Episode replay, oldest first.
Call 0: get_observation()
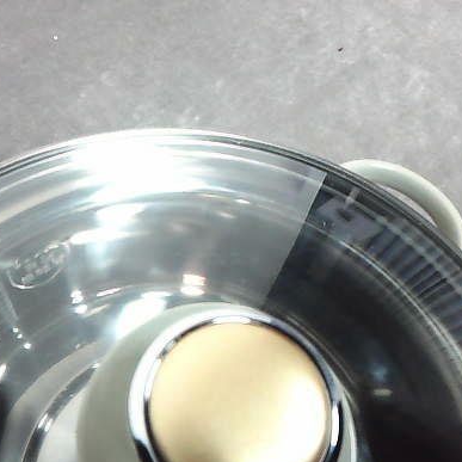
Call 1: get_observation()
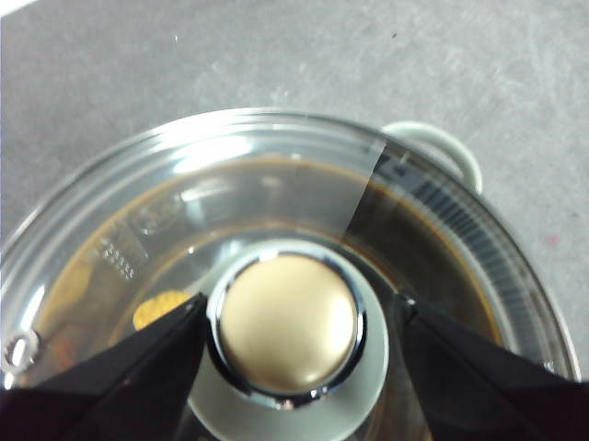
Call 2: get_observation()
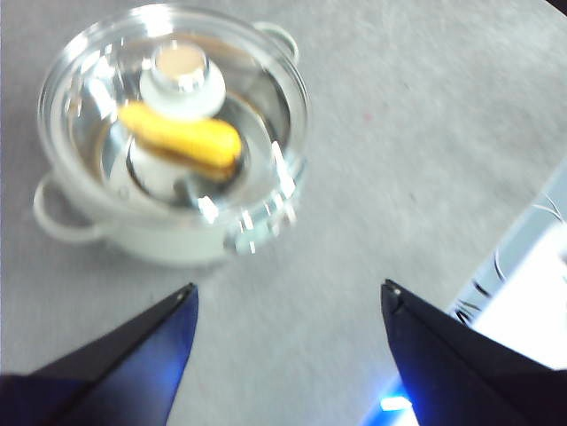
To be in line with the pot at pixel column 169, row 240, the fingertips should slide 0.109m left.
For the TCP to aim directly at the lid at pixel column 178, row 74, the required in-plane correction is 0.088m left and 0.062m up.
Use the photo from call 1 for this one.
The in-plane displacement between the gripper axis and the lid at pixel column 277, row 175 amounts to 0.013m left and 0.015m up.
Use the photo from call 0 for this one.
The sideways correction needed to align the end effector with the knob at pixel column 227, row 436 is 0.010m right.
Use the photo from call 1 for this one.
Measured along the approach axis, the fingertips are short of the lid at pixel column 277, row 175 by 0.108m.
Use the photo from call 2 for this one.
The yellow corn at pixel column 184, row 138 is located 0.329m from the end effector's fingertips.
